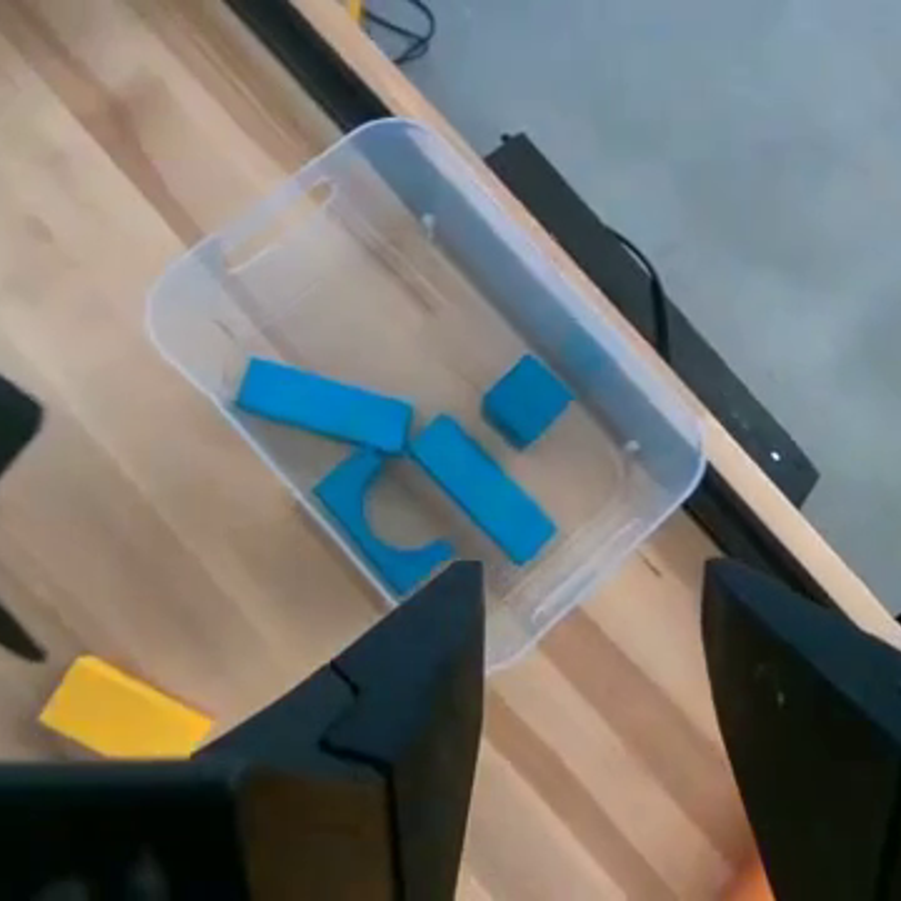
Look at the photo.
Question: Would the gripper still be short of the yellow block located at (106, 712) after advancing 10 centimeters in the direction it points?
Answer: yes

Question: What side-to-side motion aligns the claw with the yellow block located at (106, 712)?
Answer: 18.5 centimeters to the left.

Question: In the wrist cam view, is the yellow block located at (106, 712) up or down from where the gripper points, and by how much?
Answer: Looks like 16.2 centimeters down.

